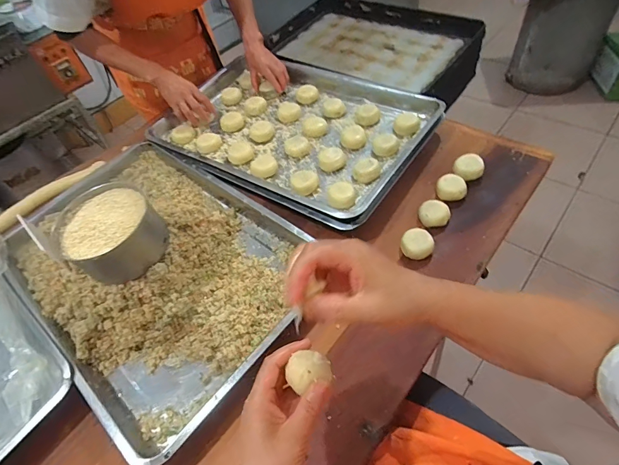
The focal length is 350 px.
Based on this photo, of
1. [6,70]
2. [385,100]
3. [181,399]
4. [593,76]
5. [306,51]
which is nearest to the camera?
[181,399]

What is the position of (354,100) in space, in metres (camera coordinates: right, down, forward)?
(0.109, -0.324, 0.867)

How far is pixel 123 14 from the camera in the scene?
827mm

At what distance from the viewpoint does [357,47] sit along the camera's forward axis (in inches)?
45.80

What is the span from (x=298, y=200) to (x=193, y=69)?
657 millimetres

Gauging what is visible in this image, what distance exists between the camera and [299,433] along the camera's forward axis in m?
0.316

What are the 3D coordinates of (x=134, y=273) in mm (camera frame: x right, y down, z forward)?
(-261, 62, 530)

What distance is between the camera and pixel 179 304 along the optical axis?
1.814 feet

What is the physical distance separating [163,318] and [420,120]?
651 mm

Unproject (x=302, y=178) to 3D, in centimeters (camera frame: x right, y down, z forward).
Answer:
(-1.4, -10.5, 68.7)

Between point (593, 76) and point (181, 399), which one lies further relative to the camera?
point (593, 76)

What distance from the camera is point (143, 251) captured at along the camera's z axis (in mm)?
524

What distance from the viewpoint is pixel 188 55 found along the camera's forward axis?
1.002 meters

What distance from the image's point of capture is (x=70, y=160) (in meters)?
2.150

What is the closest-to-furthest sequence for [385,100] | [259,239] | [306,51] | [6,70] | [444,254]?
[444,254]
[259,239]
[385,100]
[306,51]
[6,70]

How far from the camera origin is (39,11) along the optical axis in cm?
69.6

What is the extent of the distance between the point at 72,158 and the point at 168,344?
2129mm

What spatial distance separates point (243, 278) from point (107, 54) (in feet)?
1.964

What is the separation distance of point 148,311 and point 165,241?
10.8 cm

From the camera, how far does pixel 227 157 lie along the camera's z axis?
2.598ft

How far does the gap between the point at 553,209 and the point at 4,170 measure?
7.760 ft

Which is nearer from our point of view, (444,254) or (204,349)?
(204,349)

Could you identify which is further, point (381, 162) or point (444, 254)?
point (381, 162)
